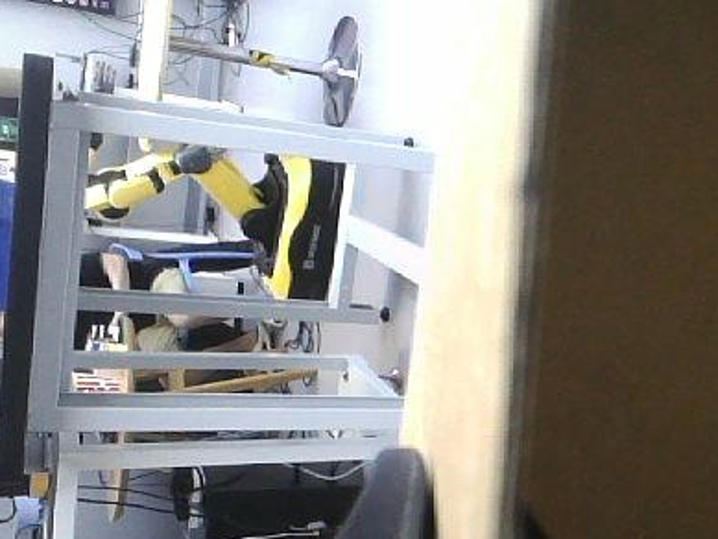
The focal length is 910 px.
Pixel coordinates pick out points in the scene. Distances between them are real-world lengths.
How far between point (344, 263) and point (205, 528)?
1.204m

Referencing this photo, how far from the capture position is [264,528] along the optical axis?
8.453 feet

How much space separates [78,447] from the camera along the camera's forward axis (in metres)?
2.100

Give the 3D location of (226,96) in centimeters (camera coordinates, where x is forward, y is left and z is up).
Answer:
(539.4, 76.5, 100.3)

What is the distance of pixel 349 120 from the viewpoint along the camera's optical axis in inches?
139.32

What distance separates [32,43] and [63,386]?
3669mm

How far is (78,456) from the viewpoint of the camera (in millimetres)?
2104

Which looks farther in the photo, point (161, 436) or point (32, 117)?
point (161, 436)

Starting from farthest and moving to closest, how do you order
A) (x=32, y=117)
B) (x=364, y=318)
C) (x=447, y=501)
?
(x=364, y=318) → (x=32, y=117) → (x=447, y=501)

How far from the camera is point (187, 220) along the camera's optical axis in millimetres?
5295

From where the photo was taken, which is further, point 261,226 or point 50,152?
point 261,226

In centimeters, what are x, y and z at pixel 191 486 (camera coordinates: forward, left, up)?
(260.6, 46.6, -60.8)

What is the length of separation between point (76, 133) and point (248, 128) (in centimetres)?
35.2

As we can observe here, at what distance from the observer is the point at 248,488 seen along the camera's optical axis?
2.548 metres

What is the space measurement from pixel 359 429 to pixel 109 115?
96.4 centimetres

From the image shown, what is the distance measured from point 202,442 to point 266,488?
36.4 centimetres

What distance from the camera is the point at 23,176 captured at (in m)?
1.745

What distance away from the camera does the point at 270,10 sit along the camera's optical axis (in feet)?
15.607

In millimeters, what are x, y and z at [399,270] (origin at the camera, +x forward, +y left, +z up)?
(2975, -133, -3)

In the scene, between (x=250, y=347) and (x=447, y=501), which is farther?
(x=250, y=347)

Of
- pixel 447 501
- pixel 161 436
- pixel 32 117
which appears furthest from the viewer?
pixel 161 436

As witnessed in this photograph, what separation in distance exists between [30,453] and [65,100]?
2.447 ft

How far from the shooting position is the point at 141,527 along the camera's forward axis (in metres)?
3.377
